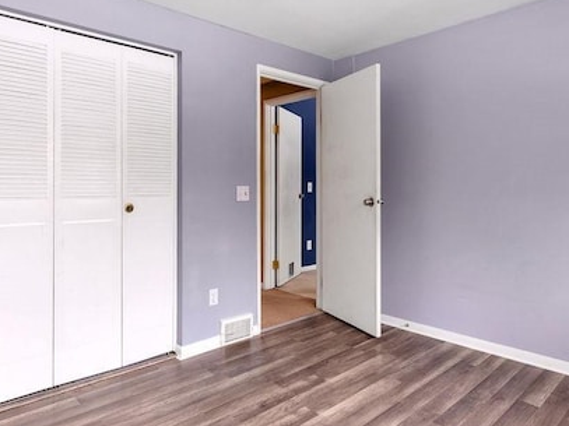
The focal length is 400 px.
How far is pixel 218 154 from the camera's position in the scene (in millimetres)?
2789

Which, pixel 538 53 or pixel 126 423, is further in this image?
pixel 538 53

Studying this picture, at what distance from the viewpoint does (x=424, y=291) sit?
10.2 feet

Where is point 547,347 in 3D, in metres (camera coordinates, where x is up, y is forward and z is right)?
(-0.82, 2.54, 1.61)

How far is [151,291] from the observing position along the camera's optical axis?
2604mm

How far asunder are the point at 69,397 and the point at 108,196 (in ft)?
3.65

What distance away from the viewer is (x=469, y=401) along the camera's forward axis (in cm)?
218

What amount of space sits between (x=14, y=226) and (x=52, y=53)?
96 centimetres

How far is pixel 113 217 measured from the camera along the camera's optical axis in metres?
2.41

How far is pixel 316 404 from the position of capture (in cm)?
213

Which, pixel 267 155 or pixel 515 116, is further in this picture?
pixel 267 155

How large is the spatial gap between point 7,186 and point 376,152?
7.51 ft

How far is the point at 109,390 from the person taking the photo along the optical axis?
2.27 meters

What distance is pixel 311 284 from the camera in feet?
15.3

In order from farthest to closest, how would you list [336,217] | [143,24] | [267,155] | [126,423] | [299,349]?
[267,155]
[336,217]
[299,349]
[143,24]
[126,423]

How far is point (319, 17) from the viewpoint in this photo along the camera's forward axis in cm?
266

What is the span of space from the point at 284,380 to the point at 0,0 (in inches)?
98.8

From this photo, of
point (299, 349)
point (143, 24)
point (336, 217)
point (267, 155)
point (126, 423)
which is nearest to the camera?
point (126, 423)

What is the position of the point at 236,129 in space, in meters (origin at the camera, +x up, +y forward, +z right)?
(0.61, 2.87, -0.35)

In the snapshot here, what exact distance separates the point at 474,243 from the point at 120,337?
2.41m

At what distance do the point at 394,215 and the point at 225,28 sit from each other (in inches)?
76.3

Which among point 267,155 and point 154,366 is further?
point 267,155

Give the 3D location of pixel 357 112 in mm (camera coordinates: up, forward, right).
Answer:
(785, 3061, 560)
